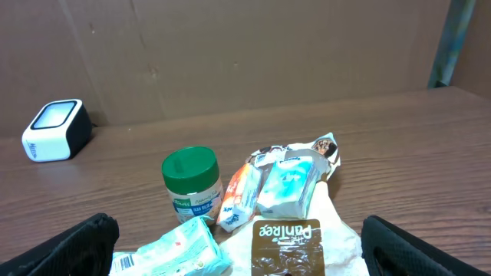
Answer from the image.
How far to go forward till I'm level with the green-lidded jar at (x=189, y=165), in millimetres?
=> 175 mm.
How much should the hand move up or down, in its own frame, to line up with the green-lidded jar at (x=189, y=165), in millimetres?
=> Down: 78 mm.
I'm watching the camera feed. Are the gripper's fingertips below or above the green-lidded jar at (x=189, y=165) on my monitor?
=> Below.
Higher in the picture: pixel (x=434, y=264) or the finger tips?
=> The finger tips.
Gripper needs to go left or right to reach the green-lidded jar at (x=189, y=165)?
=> Left.
